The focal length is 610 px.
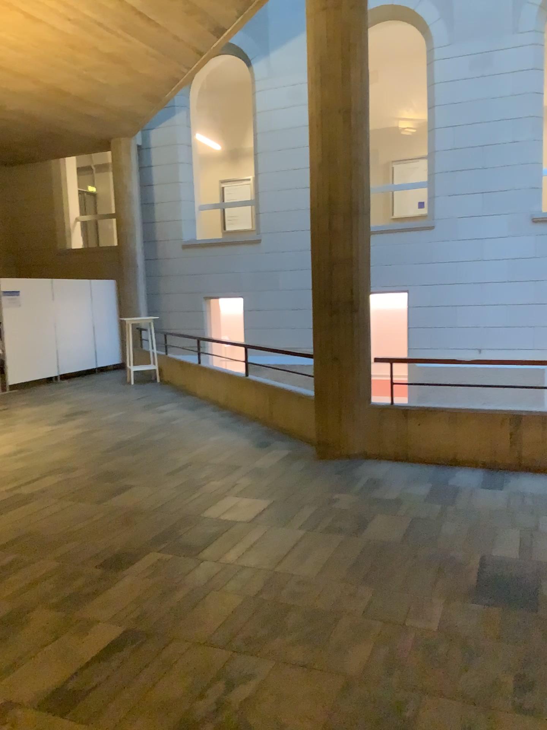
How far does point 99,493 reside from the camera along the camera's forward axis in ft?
15.5

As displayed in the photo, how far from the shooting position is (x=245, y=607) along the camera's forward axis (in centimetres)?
298

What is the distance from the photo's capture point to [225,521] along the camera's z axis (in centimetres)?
411

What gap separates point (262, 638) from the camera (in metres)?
2.71

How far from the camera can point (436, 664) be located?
2494 mm

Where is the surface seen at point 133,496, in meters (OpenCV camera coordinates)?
(-1.06, 1.07, 4.67)

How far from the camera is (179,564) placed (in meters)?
3.48

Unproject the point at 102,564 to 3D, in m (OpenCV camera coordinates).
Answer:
(-0.98, 1.20, 3.51)

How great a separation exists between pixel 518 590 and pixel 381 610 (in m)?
0.73

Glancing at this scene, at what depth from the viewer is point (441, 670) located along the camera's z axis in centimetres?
246

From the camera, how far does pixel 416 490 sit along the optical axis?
464cm

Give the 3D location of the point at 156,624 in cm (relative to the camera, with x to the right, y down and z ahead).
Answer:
(-54, 126, 285)

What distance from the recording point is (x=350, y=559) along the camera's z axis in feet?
11.4

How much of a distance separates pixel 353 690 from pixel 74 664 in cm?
117
